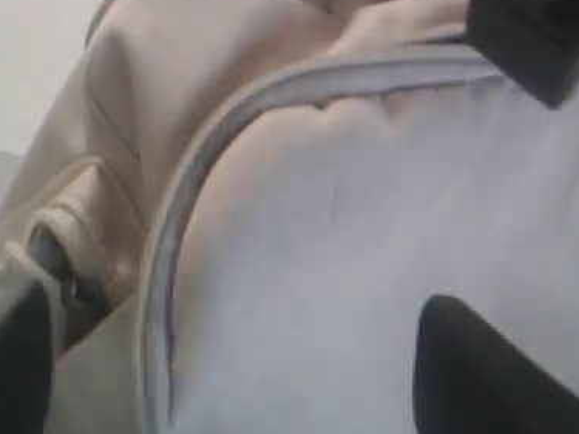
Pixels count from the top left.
Question: Distance the end effector must still advance to draw level with the grey zipper piping located at [161, 252] in mm? Leave out the unit.
Answer: 39

Question: So is the grey zipper piping located at [161, 252] left of the fingers, or right of them?
Answer: left

